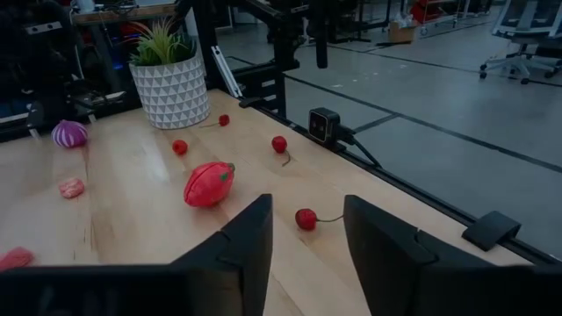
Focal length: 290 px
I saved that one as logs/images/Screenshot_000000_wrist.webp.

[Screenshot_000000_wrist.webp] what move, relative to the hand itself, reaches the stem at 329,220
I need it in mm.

right 43 mm, down 120 mm, forward 186 mm

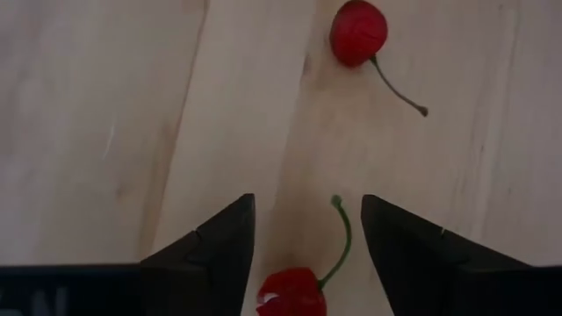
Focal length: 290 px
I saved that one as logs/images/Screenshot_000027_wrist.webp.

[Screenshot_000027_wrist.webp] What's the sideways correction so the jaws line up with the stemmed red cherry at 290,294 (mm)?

left 7 mm

